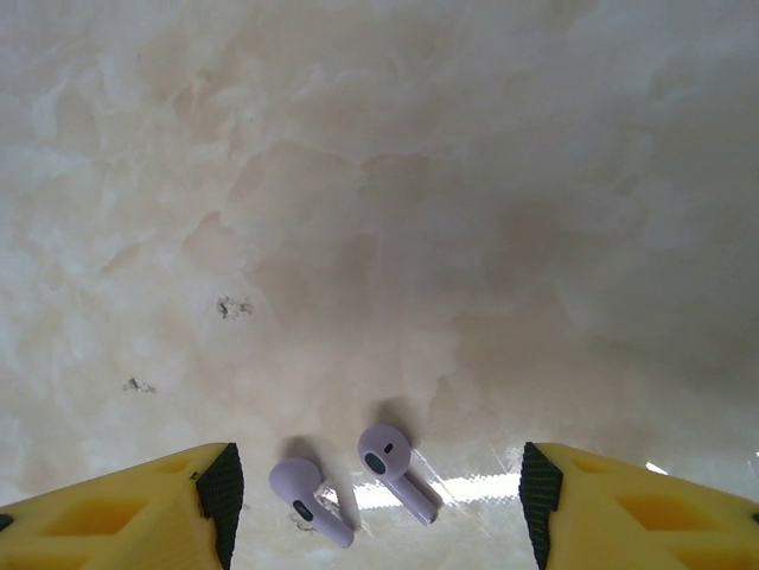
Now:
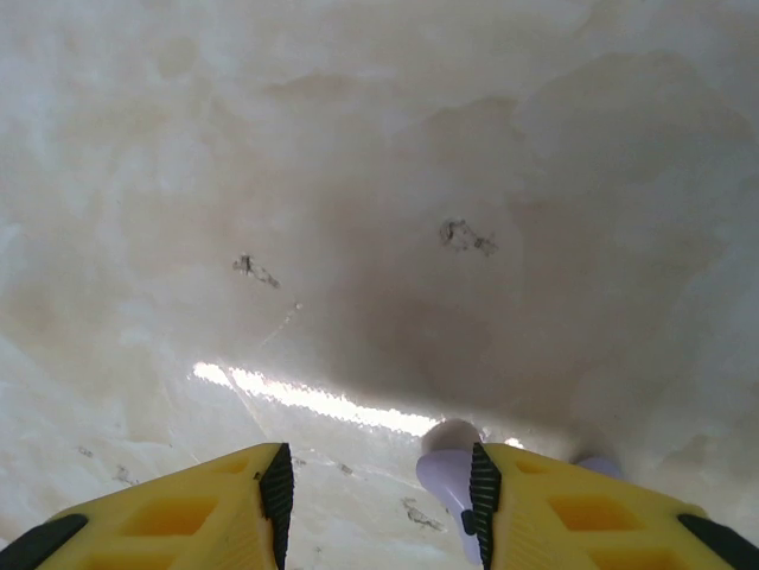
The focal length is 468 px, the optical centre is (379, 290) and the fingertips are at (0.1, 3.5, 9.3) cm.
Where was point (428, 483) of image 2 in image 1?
[282, 493]
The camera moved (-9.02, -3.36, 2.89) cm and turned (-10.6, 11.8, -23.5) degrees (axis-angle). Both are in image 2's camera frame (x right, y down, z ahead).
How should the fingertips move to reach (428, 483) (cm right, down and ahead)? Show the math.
In image 1: (282, 493)
Lens distortion: small
Without the rotation = (282, 493) rotated by (10.6, -11.8, 23.5) degrees = (126, 335)
Shift in x = 126 - 428 = -302 px
Pixels from centre = 126 - 379 = -253 px
Depth = (focal length × move right - pixels from centre × move ahead) / shift = (468 × (-9.02) - (-253) × 2.89) / (-302) = (-4221.36 - (-731.17)) / (-302) = -3490.19 / (-302) = 11.6 cm
Right of the camera = (x - centre x) × depth / focal length = (428 - 379) × 11.6 / 468 = 1.2 cm
Down from the camera = (y - centre y) × depth / focal length = (483 - 290) × 11.6 / 468 = 4.8 cm
Offset = (right, down, depth) - fingertips = (1.2, 4.8, 11.6) - (0.1, 3.5, 9.3) = (1.1, 1.3, 2.3) cm
Between the fingers? no
